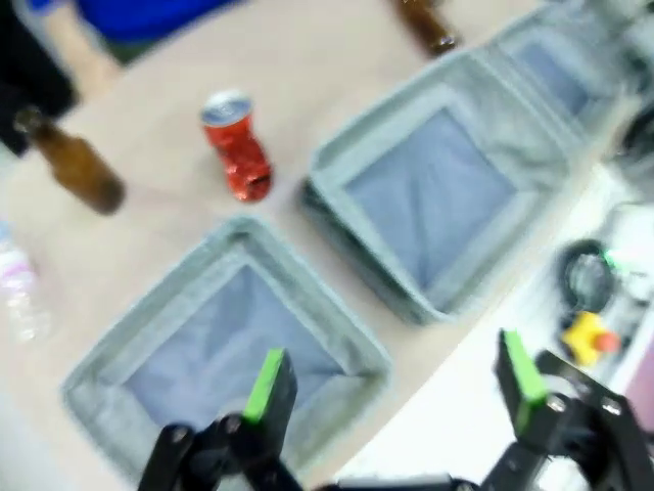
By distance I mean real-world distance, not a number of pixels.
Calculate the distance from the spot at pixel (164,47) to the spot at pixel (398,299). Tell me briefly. I'd say 48.9 centimeters.
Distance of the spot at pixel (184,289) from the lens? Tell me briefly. Its depth is about 38.5 centimeters.
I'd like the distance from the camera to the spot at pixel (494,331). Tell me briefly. Estimated at 58.8 centimeters.
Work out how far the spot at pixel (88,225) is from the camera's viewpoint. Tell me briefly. Roughly 39.6 centimeters.
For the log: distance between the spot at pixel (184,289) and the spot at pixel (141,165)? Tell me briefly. The distance is about 17.5 centimeters.
